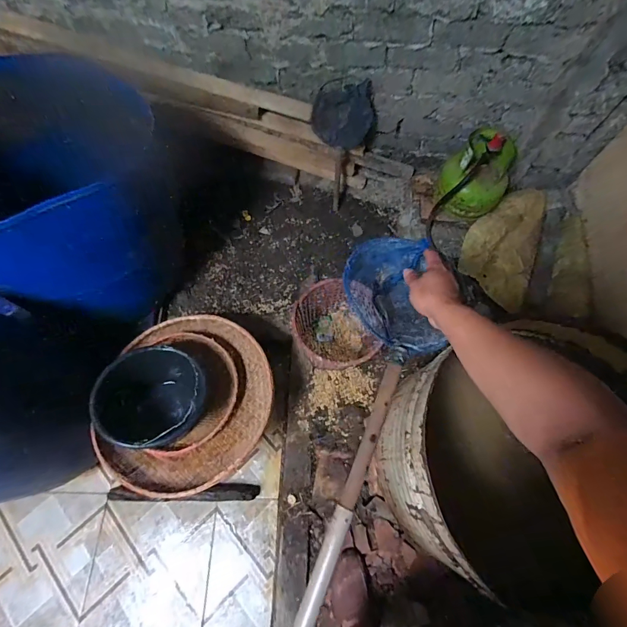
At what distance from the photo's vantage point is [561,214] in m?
1.575

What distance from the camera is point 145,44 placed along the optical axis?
1.205 metres

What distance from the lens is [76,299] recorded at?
4.037 ft

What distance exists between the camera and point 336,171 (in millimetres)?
1489

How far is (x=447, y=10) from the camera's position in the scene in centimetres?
103.6

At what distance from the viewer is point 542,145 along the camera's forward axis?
1437mm

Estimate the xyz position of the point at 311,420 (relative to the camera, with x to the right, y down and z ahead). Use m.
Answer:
(-0.007, 0.378, 1.244)

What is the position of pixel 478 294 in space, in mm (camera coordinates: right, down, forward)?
(683, -80, 1447)

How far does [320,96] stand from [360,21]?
284 millimetres

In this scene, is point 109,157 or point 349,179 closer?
point 109,157

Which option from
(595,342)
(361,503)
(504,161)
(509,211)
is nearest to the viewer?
(595,342)

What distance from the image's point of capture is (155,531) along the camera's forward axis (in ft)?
4.119

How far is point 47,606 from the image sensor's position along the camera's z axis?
1.171m

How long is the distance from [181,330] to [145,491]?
1.659 ft

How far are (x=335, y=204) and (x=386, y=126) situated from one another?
0.368 meters

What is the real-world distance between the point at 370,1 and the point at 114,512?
74.95 inches

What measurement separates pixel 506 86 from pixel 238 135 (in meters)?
1.018

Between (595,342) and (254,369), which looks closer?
(595,342)

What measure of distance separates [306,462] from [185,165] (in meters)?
1.255

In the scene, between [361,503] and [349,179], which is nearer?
[361,503]

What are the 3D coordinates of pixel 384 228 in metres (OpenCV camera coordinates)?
(0.329, -0.392, 1.625)

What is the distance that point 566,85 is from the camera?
1206 mm

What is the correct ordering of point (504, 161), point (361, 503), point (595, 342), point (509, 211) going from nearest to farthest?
point (595, 342), point (361, 503), point (504, 161), point (509, 211)
